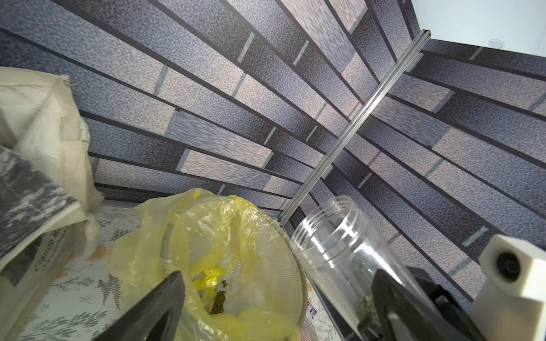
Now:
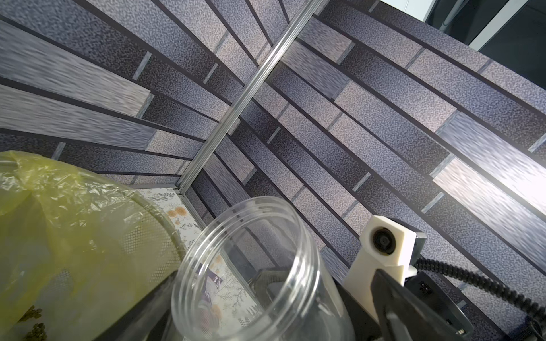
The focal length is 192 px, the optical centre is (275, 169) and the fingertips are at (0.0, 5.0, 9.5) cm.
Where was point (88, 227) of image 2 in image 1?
[254, 235]
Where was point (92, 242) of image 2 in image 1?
[254, 244]
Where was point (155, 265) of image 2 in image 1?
[283, 269]
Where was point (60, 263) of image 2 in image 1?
[240, 253]
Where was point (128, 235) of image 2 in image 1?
[270, 245]
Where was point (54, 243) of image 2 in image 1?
[240, 239]
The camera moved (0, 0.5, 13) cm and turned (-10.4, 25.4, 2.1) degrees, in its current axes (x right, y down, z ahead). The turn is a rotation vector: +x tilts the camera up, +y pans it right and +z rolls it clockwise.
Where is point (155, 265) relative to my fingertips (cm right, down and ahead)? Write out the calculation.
Match in image 1: (283, 269)
Lens distortion: small
With the camera's turn undone = (283, 269) rotated by (10.4, -25.4, -2.1) degrees = (199, 235)
Shift in x = 199 - 155 = 44 px
Pixels from centre = 199 - 275 = -76 px
Depth = (focal length * move right - pixels from centre * move ahead) / shift = (192 * 0 - (-76) * 13) / 44 = (0 - (-988)) / 44 = 988 / 44 = 22.5 cm
Right of the camera ~ -14.1 cm
Down from the camera ~ 10.6 cm
Offset = (right, down, depth) - fingertips = (-14.1, 10.6, 22.5) - (0.0, 5.0, 9.5) = (-14.1, 5.6, 13.0) cm
Would the fingertips close on that exact spot? no
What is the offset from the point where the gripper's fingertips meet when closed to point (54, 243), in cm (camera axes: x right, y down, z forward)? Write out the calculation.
Match in image 1: (240, 239)
Lens distortion: small
With the camera's turn undone = (240, 239) rotated by (10.4, -25.4, -2.1) degrees = (145, 214)
Shift in x = 145 - 54 = 91 px
Pixels from centre = 145 - 275 = -130 px
Depth = (focal length * move right - pixels from centre * move ahead) / shift = (192 * 0 - (-130) * 13) / 91 = (0 - (-1690)) / 91 = 1690 / 91 = 18.6 cm
Right of the camera ~ -21.5 cm
Down from the camera ~ 6.7 cm
Offset = (right, down, depth) - fingertips = (-21.5, 6.7, 18.6) - (0.0, 5.0, 9.5) = (-21.5, 1.7, 9.1) cm
Would the fingertips close on that exact spot? no
